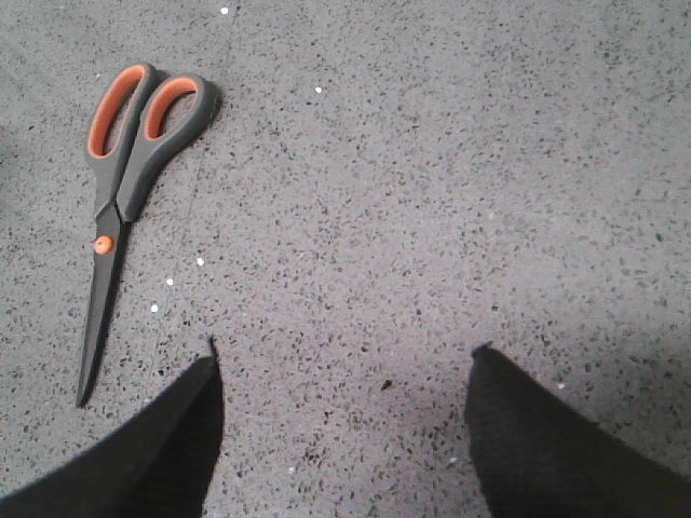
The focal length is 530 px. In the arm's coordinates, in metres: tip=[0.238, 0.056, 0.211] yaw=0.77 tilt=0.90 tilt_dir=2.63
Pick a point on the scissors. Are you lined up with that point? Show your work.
Scissors: at (127, 169)
Spot straight below the gripper: (441, 445)
Gap right in the picture ≈ -0.154 m
Gap up in the picture ≈ 0.152 m
Picture right, in the arm's axes = (cos(yaw), sin(yaw)) = (cos(0.77), sin(0.77)) = (0.718, 0.696)
Picture up, in the arm's axes = (-sin(yaw), cos(yaw)) = (-0.696, 0.718)
Move = gap right · picture right + gap up · picture up = -0.154 · (0.718, 0.696) + 0.152 · (-0.696, 0.718) = (-0.216, 0.002) m
Target = tip + move = (0.238, 0.056) + (-0.216, 0.002) = (0.022, 0.058) m
Length of the move = √((-0.216)² + 0.002²) = 0.216 m
Lined up (within 0.02 m)? 0.216 ≥ 0.02, so no
